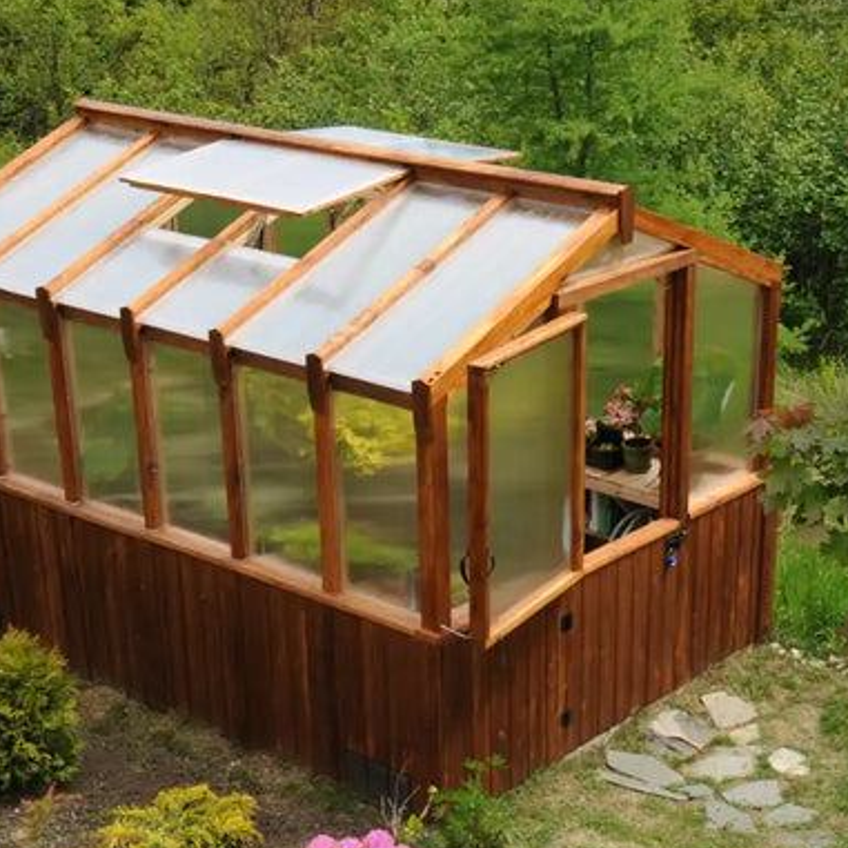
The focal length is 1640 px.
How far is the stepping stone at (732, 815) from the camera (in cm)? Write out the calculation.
Opposite edges: (705, 814), (752, 820)
Real size ~ 26.7 cm
Size in the image = sqrt((752 - 705)**2 + (820 - 814)**2) = 47 px
Depth = focal length * real size / size in the image = 1640 * 26.7 / 47 = 931.7 cm
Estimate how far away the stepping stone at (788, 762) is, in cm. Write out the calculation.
Opposite edges: (768, 755), (809, 771)
Real size ~ 26.1 cm
Size in the image = sqrt((809 - 768)**2 + (771 - 755)**2) = 44 px
Depth = focal length * real size / size in the image = 1640 * 26.1 / 44 = 972.8 cm
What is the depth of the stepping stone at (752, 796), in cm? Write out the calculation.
Opposite edges: (722, 796), (780, 787)
Real size ~ 33.4 cm
Size in the image = sqrt((780 - 722)**2 + (796 - 787)**2) = 59 px
Depth = focal length * real size / size in the image = 1640 * 33.4 / 59 = 928.4 cm
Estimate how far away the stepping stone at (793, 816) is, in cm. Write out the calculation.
Opposite edges: (766, 815), (815, 815)
Real size ~ 27.0 cm
Size in the image = 815 - 766 = 49 px
Depth = focal length * real size / size in the image = 1640 * 27.0 / 49 = 903.7 cm
